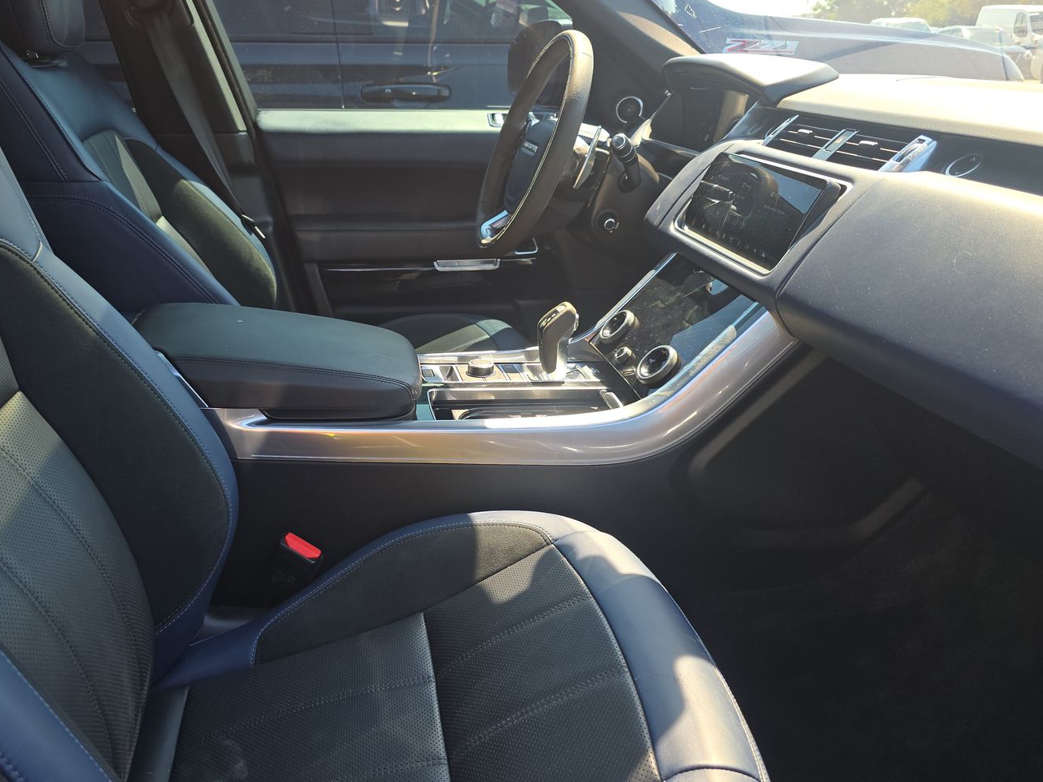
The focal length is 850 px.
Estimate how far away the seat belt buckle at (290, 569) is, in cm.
104.9
